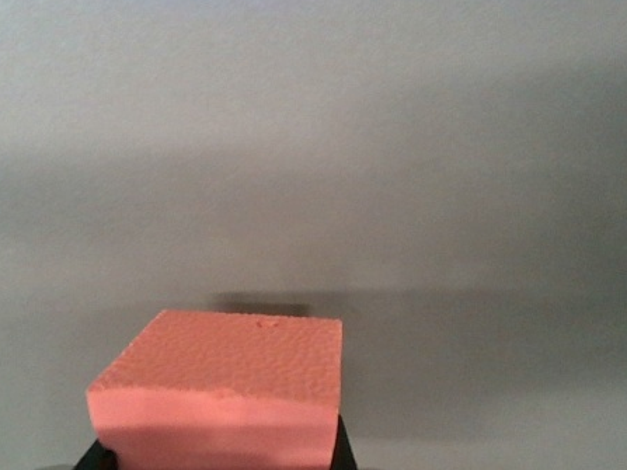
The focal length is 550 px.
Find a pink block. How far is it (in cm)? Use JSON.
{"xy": [215, 407], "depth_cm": 12.0}
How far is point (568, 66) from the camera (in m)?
0.16
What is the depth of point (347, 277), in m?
0.19
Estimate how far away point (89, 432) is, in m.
0.23
